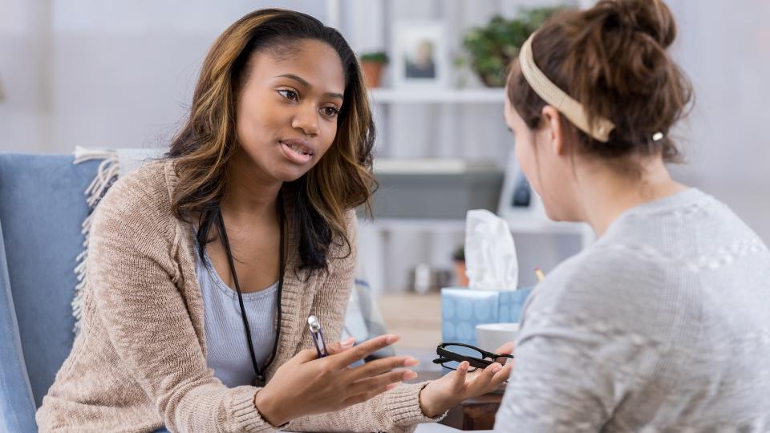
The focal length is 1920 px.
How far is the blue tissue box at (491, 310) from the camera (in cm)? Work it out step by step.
Endpoints: (441, 317), (520, 317)
Actual span ≈ 13.5 cm
Apparent span = 520 - 441 = 79 px
Distance from the camera = focal length × actual span / apparent span = 1920 × 13.5 / 79 = 328.1 cm
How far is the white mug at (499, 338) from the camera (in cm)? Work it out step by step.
Endpoints: (475, 332), (518, 330)
Actual span ≈ 7.1 cm
Apparent span = √((518 - 475)² + (332 - 330)²) = 43 px
Distance from the camera = focal length × actual span / apparent span = 1920 × 7.1 / 43 = 317.0 cm
